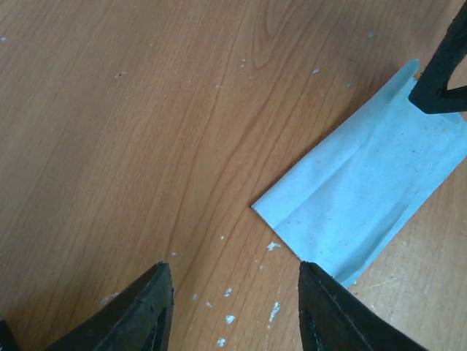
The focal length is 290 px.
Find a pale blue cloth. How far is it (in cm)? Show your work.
Position in the image: (338, 208)
Edge pixels: (333, 132), (410, 215)
Apparent size = √((410 - 333)² + (215 - 132)²) = 113 px
Physical size ≈ 6.6 cm
Distance = focal length · physical size / apparent size = 290 · 6.6 / 113 = 16.9 cm
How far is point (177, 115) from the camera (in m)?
0.180
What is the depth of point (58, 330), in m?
0.152
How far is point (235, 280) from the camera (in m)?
0.158
